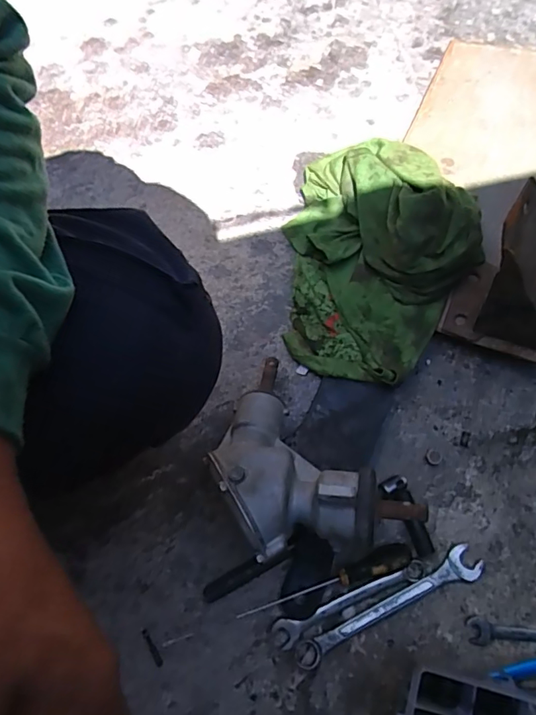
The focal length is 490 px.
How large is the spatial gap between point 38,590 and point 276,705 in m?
0.400

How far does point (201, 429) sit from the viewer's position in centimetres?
56.7

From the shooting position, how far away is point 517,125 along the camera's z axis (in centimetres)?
67.8

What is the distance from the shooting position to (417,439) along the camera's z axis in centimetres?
55.0

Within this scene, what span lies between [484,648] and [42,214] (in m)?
0.516

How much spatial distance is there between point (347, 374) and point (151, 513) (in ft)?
0.865

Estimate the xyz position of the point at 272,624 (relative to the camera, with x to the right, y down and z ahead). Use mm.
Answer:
(6, 263, 489)

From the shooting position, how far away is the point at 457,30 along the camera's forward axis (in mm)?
804

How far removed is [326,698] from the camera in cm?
46.3

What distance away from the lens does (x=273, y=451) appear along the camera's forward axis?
1.440 feet

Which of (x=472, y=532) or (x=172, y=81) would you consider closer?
(x=472, y=532)

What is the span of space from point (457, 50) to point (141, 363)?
825 millimetres

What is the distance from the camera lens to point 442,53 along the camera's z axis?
30.65 inches

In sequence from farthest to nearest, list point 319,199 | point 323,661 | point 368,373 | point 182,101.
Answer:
1. point 182,101
2. point 319,199
3. point 368,373
4. point 323,661

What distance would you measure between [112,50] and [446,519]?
845mm

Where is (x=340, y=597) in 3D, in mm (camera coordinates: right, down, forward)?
(74, 243, 498)

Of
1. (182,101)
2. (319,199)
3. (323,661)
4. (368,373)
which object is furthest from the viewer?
(182,101)

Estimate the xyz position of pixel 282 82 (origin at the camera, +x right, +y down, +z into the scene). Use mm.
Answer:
(25, -434, 757)

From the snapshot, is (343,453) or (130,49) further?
(130,49)

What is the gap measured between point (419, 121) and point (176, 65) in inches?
15.67

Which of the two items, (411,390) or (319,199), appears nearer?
(411,390)

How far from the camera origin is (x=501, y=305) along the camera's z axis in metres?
0.484

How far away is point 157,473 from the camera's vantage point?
0.551 meters
